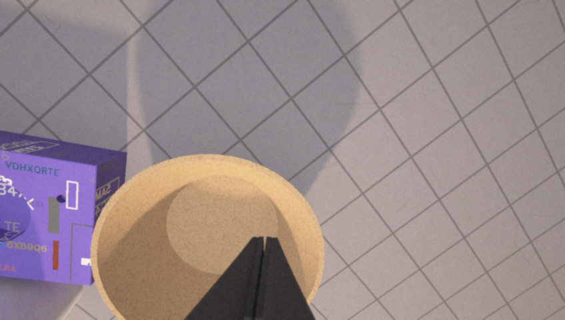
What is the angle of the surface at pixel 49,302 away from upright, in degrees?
2 deg
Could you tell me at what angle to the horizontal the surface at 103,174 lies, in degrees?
90 deg
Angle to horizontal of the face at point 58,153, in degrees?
90 deg
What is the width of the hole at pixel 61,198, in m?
0.005 meters
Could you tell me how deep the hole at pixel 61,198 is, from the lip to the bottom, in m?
0.004 meters
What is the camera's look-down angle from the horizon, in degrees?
75 deg
